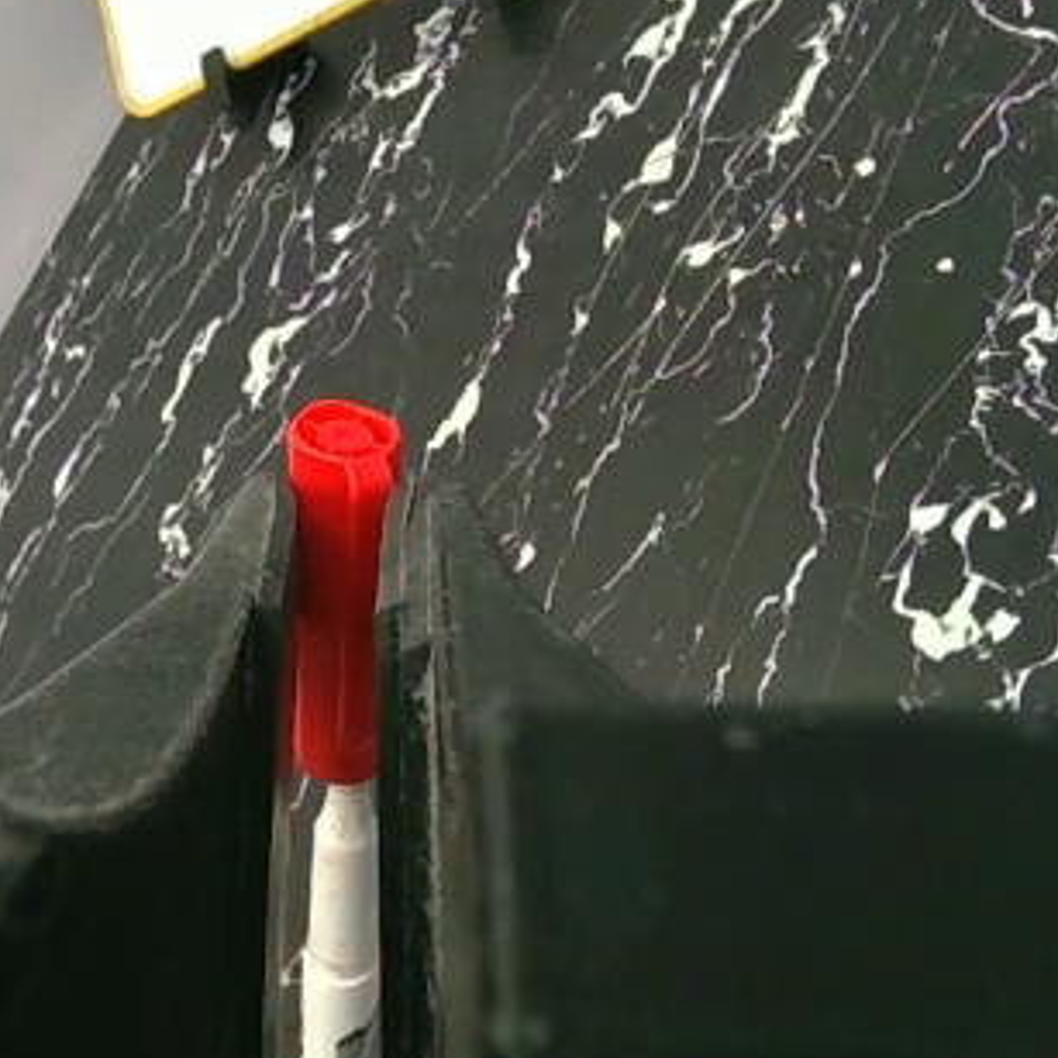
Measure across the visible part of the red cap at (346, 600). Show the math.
True size ≈ 4.3 cm
Endpoints: (346, 404), (346, 780)
Apparent size = 780 - 404 = 376 px
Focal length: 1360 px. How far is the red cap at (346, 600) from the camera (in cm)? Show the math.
Depth = focal length · true size / apparent size = 1360 · 4.3 / 376 = 15.6 cm
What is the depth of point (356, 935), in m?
0.16
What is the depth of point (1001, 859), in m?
0.03
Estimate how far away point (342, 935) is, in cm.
16.3
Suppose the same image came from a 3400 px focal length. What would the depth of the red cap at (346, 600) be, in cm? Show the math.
Depth = focal length · true size / apparent size = 3400 · 4.3 / 376 = 38.9 cm
